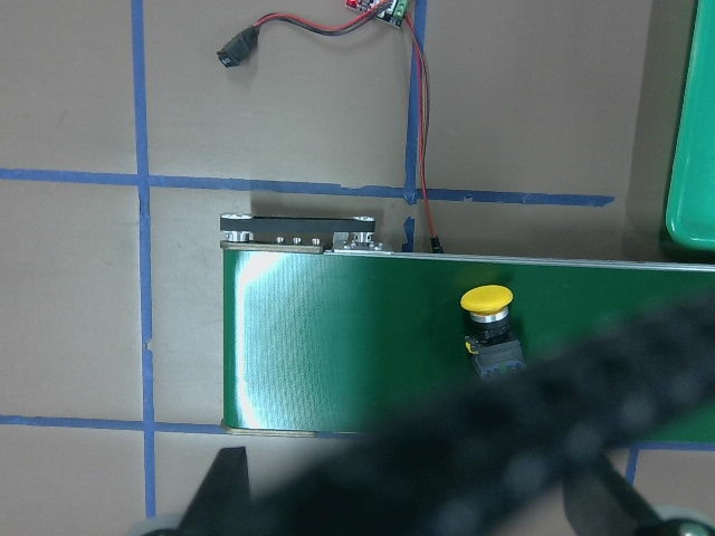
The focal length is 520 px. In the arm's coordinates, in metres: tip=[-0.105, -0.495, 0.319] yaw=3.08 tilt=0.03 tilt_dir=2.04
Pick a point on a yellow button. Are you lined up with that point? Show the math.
Yellow button: pixel (485, 300)
Where the gripper would land: (373, 298)
Error right in the picture ≈ 0.086 m
Error up in the picture ≈ -0.002 m
Picture right, in the arm's axes = (cos(yaw), sin(yaw)) = (cos(3.08), sin(3.08)) = (-0.998, 0.062)
Picture up, in the arm's axes = (-sin(yaw), cos(yaw)) = (-0.062, -0.998)
Move = error right × picture right + error up × picture up = 0.086 × (-0.998, 0.062) + (-0.002) × (-0.062, -0.998) = (-0.086, 0.007) m
New position = tip + move = (-0.105, -0.495) + (-0.086, 0.007) = (-0.191, -0.488) m
Distance to move = √((-0.086)² + 0.007²) = 0.086 m
Lined up (within 0.02 m)? 0.086 ≥ 0.02, so no
